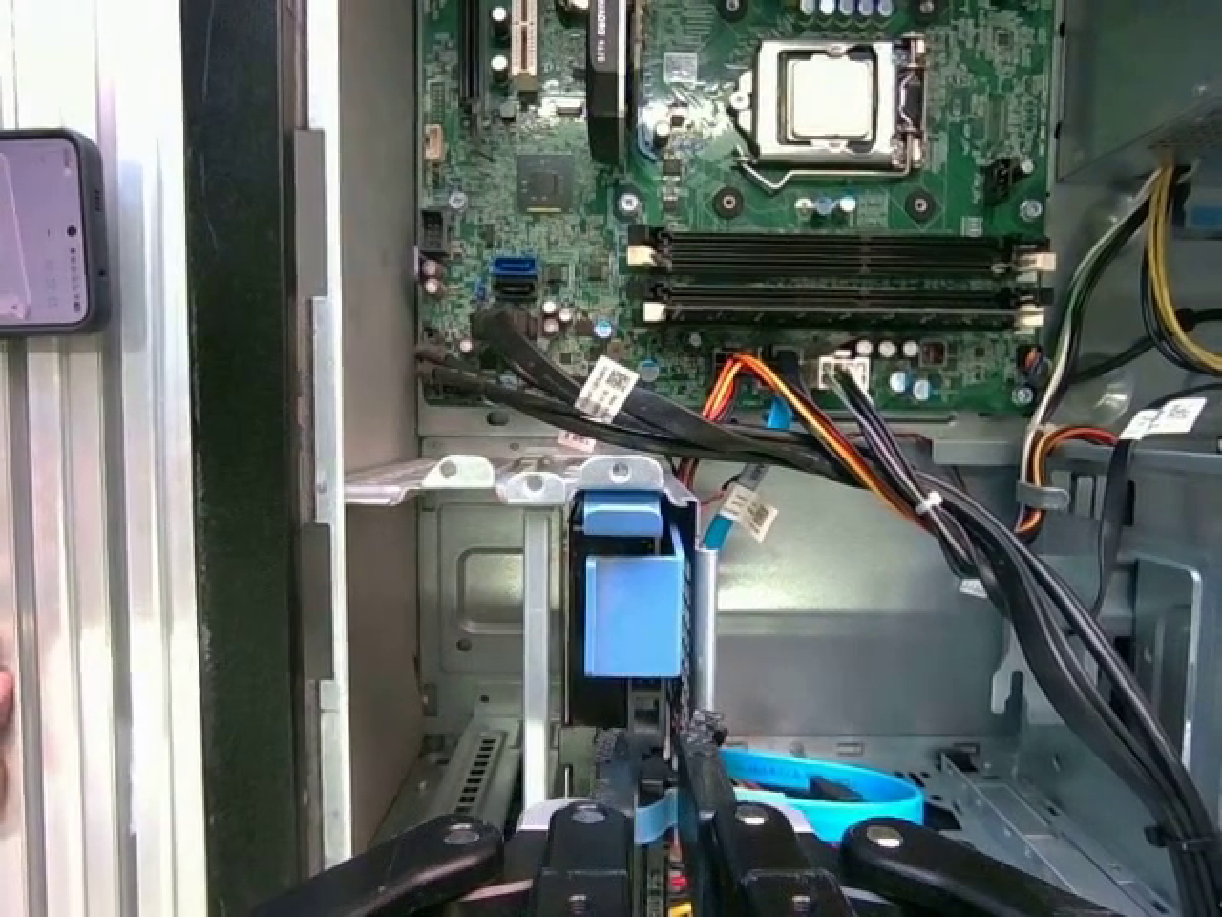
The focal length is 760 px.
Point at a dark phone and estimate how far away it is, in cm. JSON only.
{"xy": [52, 201], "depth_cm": 29.4}
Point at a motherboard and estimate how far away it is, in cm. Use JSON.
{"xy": [684, 182], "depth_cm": 29.2}
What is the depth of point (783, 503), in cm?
31.9
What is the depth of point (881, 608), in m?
0.322
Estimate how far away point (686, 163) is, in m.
0.291
